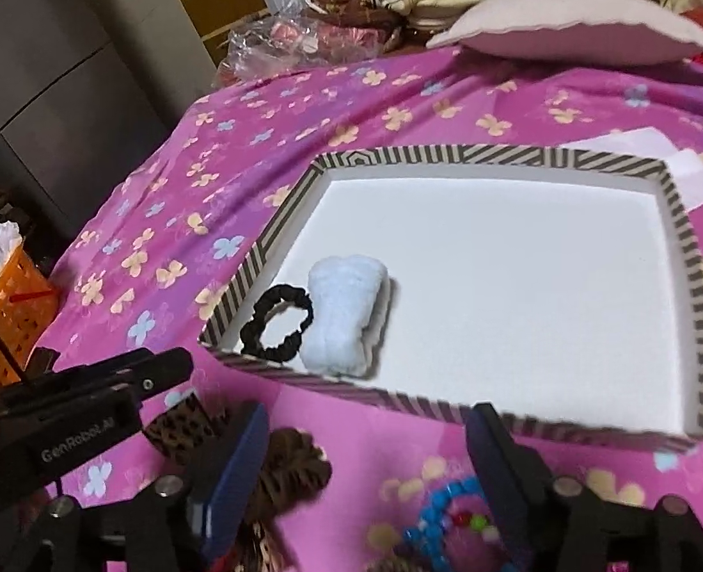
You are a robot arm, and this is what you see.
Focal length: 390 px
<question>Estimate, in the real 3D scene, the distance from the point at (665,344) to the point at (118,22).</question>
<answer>2013 millimetres</answer>
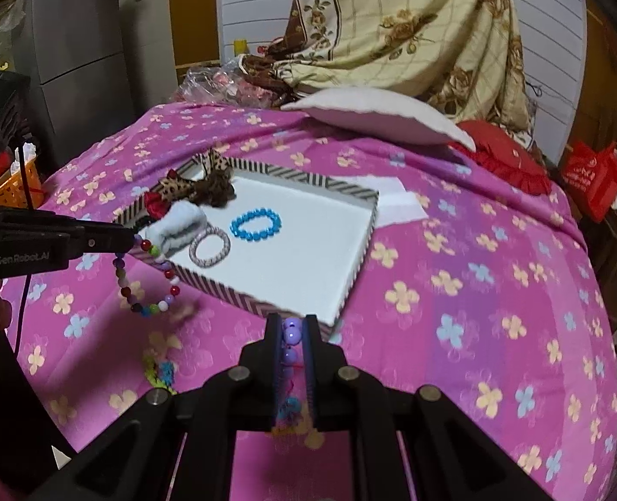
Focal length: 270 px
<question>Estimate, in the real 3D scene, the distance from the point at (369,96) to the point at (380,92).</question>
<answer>46 millimetres</answer>
